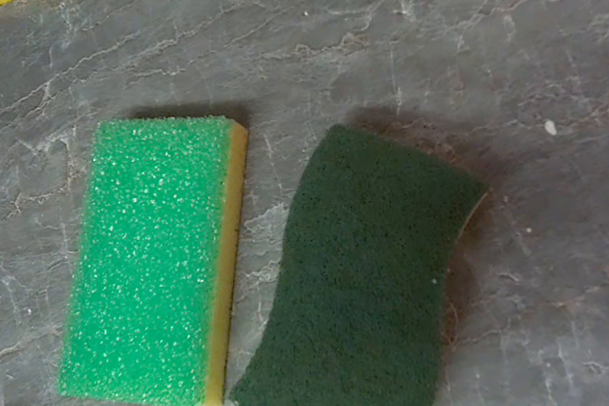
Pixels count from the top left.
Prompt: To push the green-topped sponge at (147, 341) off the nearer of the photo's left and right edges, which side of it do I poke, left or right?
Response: Right.

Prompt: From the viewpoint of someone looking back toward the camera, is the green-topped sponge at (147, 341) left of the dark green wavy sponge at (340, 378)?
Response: No.

